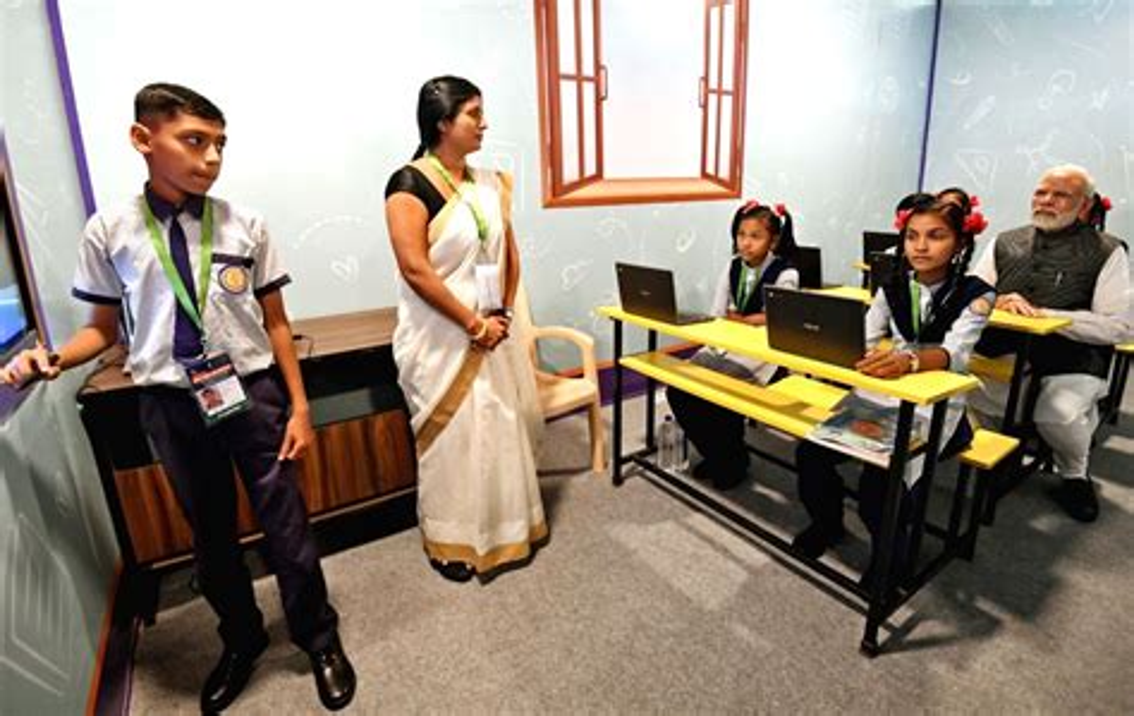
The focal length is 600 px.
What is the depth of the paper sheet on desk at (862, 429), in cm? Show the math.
Edges: (831, 413), (922, 445)
Physical span ≈ 26.7 cm
Span in pixels = √((922 - 831)² + (445 - 413)²) = 96 px
Depth = focal length × physical span / span in pixels = 600 × 26.7 / 96 = 166.9 cm
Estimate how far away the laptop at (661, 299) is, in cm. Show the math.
Edges: (619, 302), (709, 317)
Physical span ≈ 33.3 cm
Span in pixels = √((709 - 619)² + (317 - 302)²) = 91 px
Depth = focal length × physical span / span in pixels = 600 × 33.3 / 91 = 219.6 cm
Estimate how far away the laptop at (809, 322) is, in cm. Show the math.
Edges: (765, 317), (865, 336)
Physical span ≈ 26.6 cm
Span in pixels = √((865 - 765)² + (336 - 317)²) = 102 px
Depth = focal length × physical span / span in pixels = 600 × 26.6 / 102 = 156.5 cm
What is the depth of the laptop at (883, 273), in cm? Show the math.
Edges: (900, 257), (868, 289)
Physical span ≈ 19.3 cm
Span in pixels = √((900 - 868)² + (289 - 257)²) = 45 px
Depth = focal length × physical span / span in pixels = 600 × 19.3 / 45 = 257.3 cm
